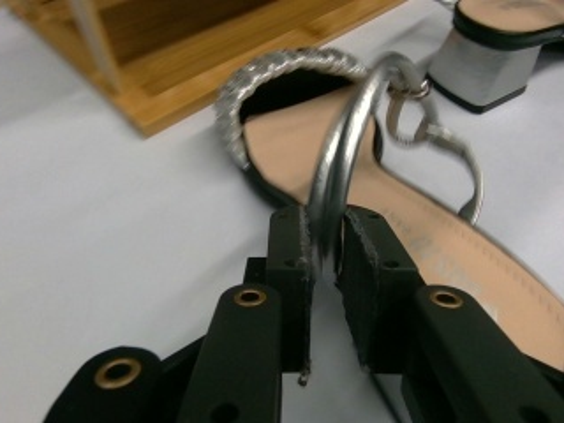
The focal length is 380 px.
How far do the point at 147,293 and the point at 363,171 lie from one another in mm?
117

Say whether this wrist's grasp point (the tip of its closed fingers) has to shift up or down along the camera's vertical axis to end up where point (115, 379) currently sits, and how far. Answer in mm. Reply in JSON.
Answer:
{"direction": "down", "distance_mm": 17}

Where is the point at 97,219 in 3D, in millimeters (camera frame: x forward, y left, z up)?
(206, 98, -4)

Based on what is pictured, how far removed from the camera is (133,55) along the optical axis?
0.283 metres

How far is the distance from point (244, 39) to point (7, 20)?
0.684 feet

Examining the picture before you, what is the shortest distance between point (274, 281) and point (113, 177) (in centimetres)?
17.7

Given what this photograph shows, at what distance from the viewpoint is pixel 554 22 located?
222 mm

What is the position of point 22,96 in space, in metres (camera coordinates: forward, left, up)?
(0.266, 0.179, 0.080)

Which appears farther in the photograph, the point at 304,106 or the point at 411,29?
the point at 411,29

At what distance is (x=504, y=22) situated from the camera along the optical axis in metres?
0.214

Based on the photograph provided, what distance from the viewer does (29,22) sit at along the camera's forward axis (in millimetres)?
317

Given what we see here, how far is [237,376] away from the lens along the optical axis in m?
0.053

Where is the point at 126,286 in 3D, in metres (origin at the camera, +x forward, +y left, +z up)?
(0.183, 0.074, -0.036)

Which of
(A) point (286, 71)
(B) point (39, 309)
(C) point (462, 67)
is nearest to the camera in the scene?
(B) point (39, 309)

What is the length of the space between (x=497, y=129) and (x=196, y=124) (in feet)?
0.629

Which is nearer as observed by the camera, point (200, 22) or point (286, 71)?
point (286, 71)

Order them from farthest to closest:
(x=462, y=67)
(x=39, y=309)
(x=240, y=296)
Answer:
(x=462, y=67)
(x=39, y=309)
(x=240, y=296)

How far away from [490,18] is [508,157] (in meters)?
0.081

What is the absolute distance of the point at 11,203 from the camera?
8.38 inches

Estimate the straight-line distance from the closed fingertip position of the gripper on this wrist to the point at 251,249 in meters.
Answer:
0.086

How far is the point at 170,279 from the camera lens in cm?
18.5

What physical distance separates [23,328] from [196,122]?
0.476 feet

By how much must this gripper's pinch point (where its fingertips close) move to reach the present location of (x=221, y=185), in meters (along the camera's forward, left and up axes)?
(0.104, 0.047, 0.022)

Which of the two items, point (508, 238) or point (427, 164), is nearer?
point (508, 238)

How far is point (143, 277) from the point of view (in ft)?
0.609

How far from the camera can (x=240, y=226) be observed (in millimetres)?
202

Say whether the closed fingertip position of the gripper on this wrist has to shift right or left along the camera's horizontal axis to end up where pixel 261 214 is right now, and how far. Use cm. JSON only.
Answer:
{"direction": "left", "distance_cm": 2.3}
